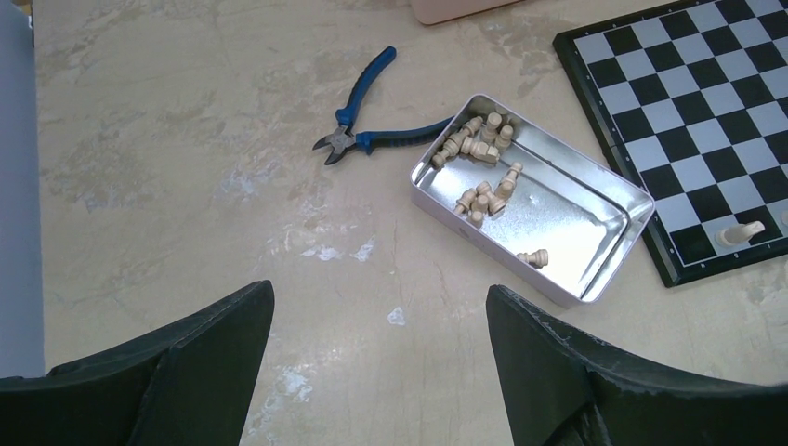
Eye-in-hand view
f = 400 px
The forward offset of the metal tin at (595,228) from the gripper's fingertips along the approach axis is 17.5 centimeters.
